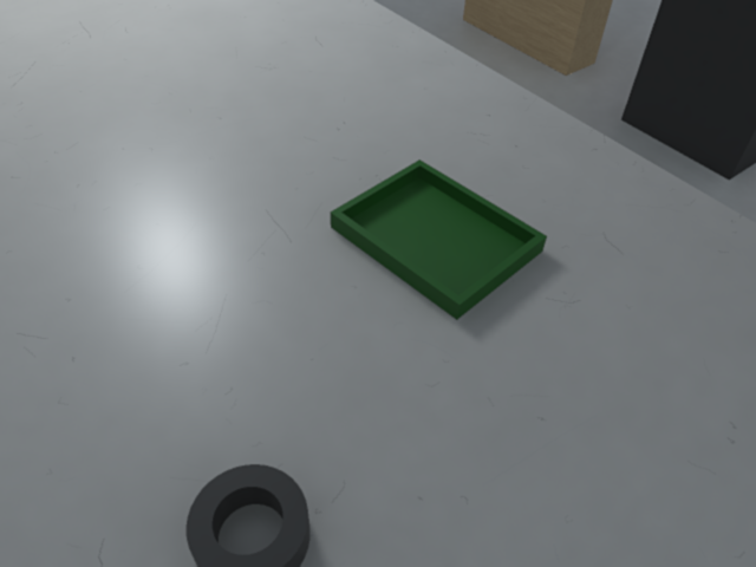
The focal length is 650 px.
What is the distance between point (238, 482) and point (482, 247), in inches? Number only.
9
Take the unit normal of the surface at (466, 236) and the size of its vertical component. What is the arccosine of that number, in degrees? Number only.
0
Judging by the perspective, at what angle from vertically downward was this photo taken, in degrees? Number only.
44
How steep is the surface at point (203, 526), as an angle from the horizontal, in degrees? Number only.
0
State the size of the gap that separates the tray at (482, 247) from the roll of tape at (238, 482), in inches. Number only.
6
